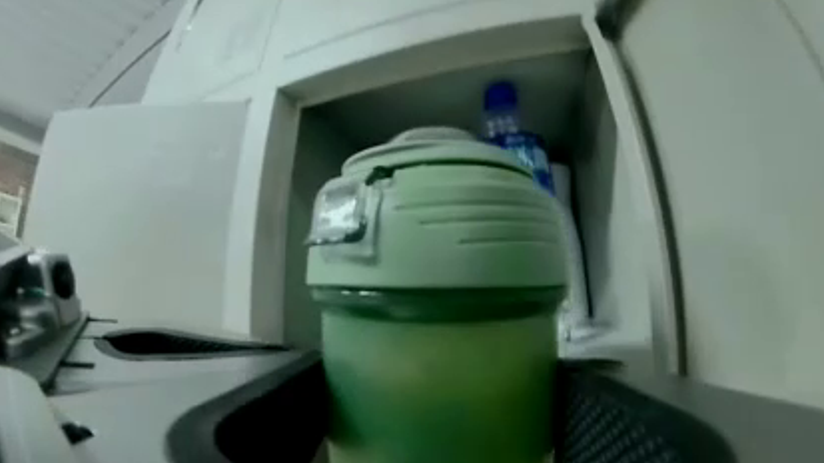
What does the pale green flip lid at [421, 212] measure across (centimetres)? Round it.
Roughly 4 centimetres.
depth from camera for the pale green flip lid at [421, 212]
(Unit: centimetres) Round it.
Roughly 6 centimetres.
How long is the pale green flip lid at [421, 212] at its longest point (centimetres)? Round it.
Roughly 6 centimetres.
